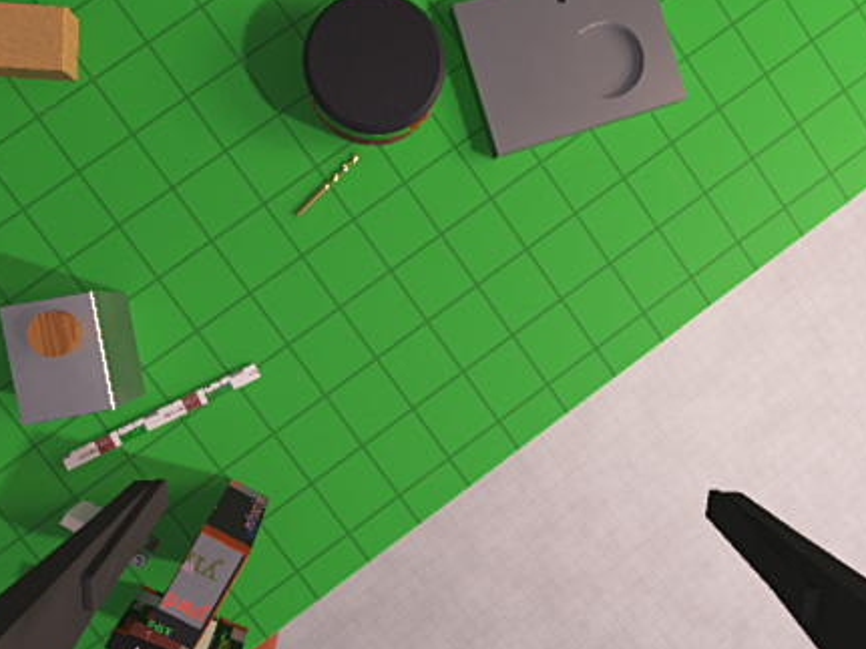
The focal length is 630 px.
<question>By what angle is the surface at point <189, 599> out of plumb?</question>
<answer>90 deg</answer>
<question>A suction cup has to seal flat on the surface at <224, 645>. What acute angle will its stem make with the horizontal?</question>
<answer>0 deg</answer>
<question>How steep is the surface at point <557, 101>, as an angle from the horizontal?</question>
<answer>0 deg</answer>
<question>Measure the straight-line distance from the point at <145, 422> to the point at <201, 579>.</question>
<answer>12.0 cm</answer>
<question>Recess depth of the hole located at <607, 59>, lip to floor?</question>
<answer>0.5 cm</answer>
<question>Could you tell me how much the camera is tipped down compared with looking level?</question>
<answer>81 deg</answer>
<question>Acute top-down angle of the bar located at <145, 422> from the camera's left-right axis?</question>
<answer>26 deg</answer>
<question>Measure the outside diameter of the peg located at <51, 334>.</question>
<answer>2.4 cm</answer>
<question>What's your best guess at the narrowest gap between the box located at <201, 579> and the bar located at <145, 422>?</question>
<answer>5.0 cm</answer>
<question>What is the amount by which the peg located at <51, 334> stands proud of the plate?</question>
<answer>0.8 cm</answer>
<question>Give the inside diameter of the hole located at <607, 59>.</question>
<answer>4.9 cm</answer>
